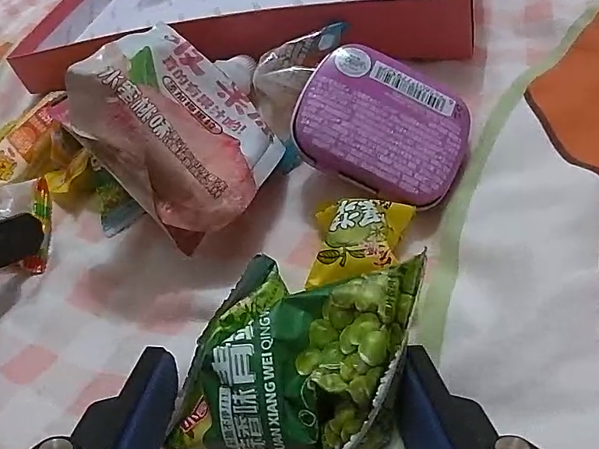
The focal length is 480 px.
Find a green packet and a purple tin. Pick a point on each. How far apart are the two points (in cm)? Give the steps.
Green packet: at (292, 379), depth ≈ 10.2 cm
Purple tin: at (374, 123), depth ≈ 15.3 cm
Gap across the image ≈ 7.4 cm
Depth gap = 15.3 − 10.2 = 5.1 cm
Total distance = √(gap across the image² + depth gap²) = √(7.4² + 5.1²) = 9.0 cm
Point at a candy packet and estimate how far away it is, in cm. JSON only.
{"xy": [162, 119], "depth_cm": 13.9}
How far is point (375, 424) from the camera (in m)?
0.10
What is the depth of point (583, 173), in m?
0.14
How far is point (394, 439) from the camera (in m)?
0.10
